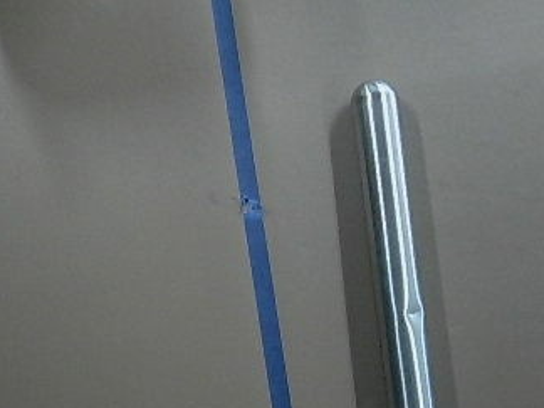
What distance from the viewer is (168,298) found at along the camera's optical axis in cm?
39.8

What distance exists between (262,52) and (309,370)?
0.17 m

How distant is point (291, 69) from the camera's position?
1.335 ft

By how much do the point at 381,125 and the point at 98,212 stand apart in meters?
0.15

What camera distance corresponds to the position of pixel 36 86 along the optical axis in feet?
1.32

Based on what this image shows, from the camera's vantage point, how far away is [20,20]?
1.324ft

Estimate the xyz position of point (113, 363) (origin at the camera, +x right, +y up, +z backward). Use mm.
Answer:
(-80, -81, -395)

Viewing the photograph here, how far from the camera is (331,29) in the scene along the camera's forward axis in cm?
40.9

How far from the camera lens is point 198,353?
0.40m

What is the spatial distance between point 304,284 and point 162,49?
14.2cm

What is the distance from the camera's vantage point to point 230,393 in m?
0.40

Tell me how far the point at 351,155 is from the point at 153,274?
119 mm

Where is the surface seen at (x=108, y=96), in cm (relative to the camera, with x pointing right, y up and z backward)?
(-8.4, 5.5, -40.3)

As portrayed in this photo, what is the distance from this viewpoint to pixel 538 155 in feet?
1.34

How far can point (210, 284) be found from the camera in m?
0.40

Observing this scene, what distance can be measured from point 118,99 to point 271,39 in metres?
0.09

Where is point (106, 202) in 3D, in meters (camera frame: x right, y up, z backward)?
(-0.084, 0.001, -0.400)

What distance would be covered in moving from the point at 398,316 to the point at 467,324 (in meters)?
0.04
